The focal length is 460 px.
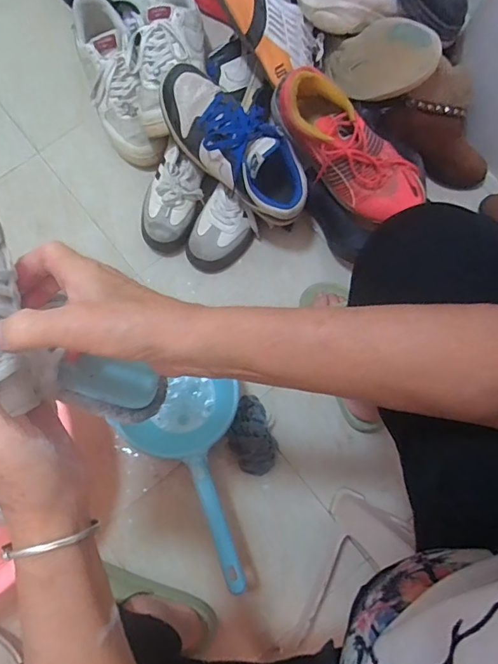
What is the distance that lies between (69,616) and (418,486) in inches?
12.13

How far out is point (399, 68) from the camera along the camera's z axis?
69.4 centimetres

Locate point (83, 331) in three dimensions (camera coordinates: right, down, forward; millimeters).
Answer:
(-88, 0, 243)

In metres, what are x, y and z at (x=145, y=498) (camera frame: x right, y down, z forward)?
(-0.167, 0.267, 0.738)

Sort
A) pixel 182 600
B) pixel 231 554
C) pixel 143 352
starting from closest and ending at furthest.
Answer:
pixel 143 352
pixel 231 554
pixel 182 600

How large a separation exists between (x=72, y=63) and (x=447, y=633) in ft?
3.337

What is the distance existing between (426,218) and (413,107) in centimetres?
46.6

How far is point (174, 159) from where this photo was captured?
76.8 cm

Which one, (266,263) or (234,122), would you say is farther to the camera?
(266,263)

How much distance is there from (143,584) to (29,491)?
537 mm

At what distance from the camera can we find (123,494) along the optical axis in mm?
734

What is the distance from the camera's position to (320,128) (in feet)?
2.257

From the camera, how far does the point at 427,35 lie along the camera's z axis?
66.3cm

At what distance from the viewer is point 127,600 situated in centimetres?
62.4

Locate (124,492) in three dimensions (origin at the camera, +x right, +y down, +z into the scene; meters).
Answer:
(-0.199, 0.257, 0.734)

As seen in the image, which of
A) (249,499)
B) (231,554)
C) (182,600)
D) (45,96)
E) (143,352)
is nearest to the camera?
(143,352)

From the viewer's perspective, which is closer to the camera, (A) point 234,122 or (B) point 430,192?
(A) point 234,122

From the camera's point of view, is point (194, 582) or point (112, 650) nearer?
point (112, 650)

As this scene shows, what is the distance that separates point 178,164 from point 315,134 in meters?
0.235

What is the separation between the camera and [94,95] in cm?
80.3

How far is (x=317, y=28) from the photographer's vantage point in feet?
2.519

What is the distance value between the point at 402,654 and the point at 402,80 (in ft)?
2.374

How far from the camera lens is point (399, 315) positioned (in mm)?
265
